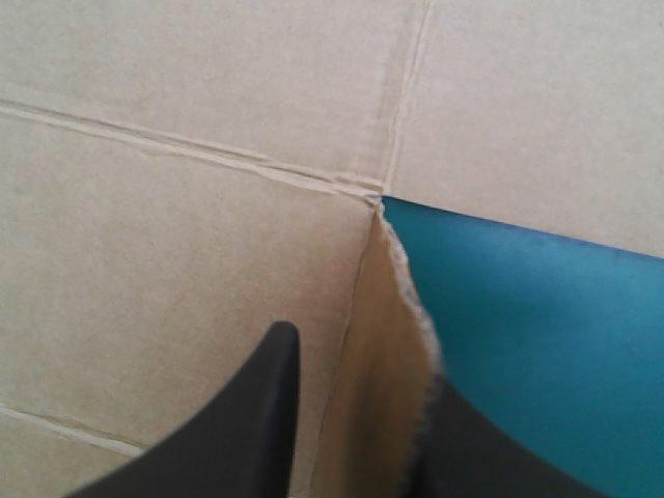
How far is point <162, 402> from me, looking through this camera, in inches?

approx. 6.7 inches

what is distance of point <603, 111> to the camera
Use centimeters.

approx. 14.0 centimeters

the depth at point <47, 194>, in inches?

approx. 6.6 inches

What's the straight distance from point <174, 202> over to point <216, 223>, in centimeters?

approx. 1.5 centimeters

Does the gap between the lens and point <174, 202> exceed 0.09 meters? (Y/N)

Y

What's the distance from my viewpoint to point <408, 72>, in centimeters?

approx. 14.6 centimeters

